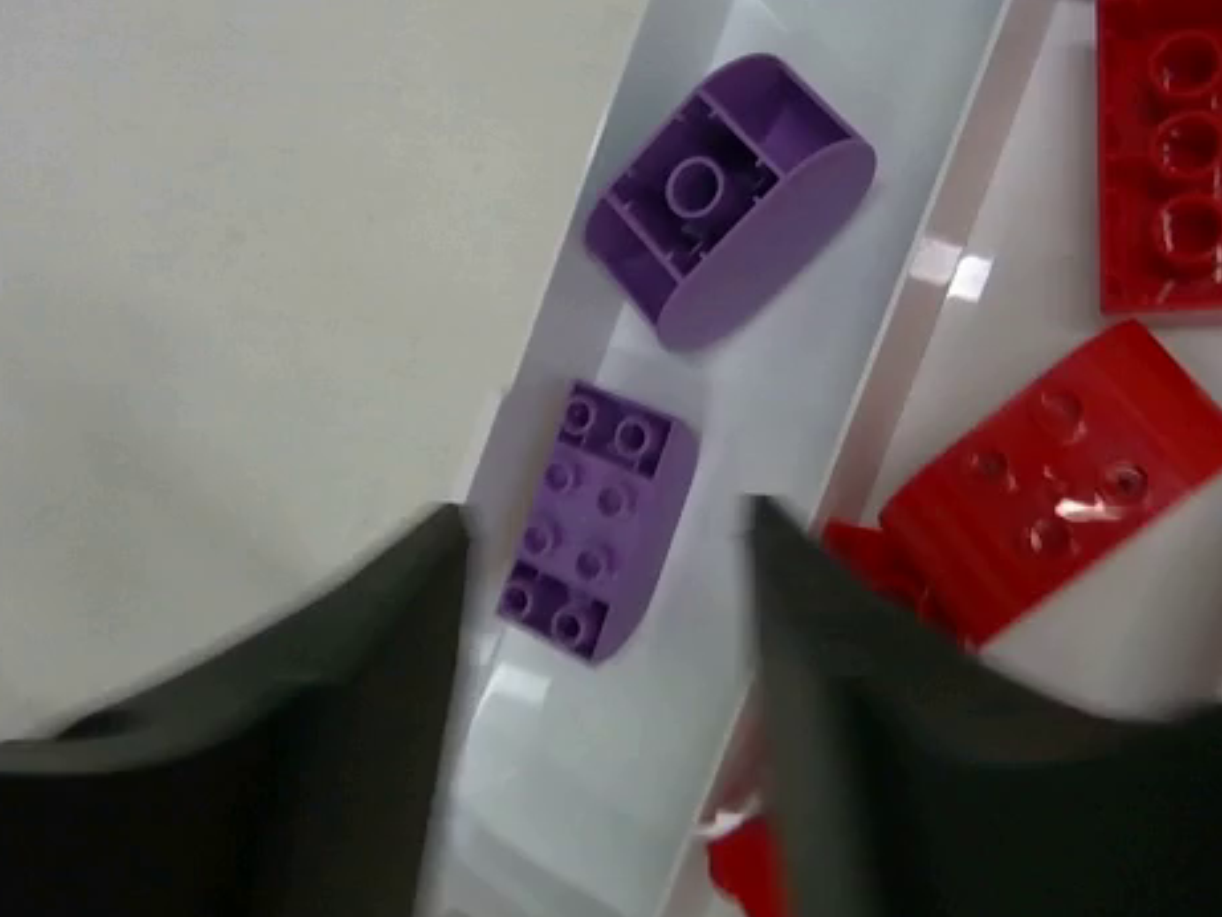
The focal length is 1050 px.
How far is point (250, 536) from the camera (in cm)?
34.3
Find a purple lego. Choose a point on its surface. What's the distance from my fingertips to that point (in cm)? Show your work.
Where the fingertips would meet: at (606, 522), depth ≈ 14.9 cm
Purple lego: at (754, 173), depth ≈ 22.2 cm
Forward = object depth - fingertip depth = 22.2 - 14.9 = 7.3 cm
Right of the fingertips ≈ 2.9 cm
Down from the fingertips ≈ -6.4 cm
Straight-line distance = sqrt(forward^2 + right^2 + down^2) = sqrt(7.3^2 + 2.9^2 + (-6.4)^2) = 10.1 cm
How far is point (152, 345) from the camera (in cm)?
37.7
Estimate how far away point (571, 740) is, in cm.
27.1
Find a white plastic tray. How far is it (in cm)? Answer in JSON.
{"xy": [947, 41], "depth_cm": 24.2}
